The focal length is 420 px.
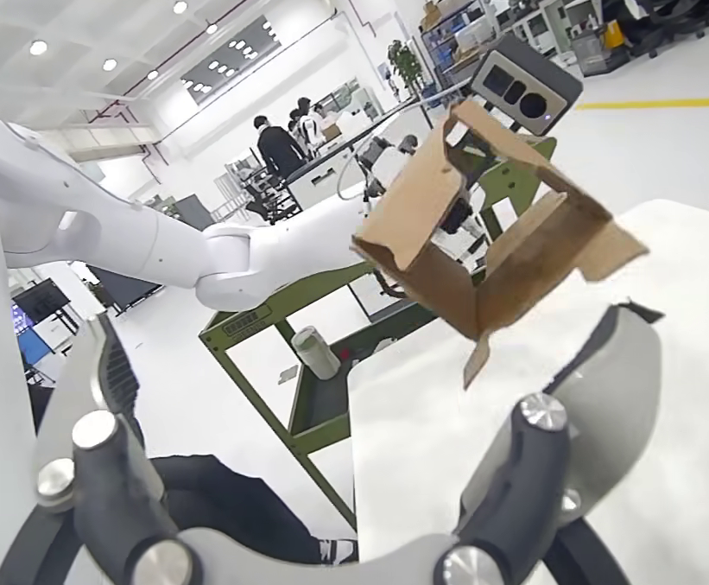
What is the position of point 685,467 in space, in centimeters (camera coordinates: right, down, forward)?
(27.5, 14.7, 34.6)

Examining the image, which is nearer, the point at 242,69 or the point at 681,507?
the point at 681,507

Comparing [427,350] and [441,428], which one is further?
[427,350]

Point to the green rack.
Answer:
(254, 403)

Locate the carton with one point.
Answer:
[452, 257]

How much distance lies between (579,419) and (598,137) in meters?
3.378

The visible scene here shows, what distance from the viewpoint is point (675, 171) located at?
2006 millimetres

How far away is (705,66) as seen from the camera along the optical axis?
2828 millimetres

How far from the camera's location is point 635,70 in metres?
3.577

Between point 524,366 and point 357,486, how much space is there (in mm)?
264

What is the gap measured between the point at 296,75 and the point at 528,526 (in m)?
6.945

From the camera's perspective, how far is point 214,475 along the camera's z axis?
0.895m

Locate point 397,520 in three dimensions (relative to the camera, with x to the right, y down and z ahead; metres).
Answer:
(0.043, 0.255, 0.457)

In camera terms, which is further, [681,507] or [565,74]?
[681,507]

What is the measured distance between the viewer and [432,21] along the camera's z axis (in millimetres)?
5838

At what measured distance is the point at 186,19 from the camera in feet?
19.411

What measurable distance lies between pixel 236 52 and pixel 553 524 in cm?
733.6

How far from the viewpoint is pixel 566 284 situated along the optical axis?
632 millimetres

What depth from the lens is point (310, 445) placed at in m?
0.889
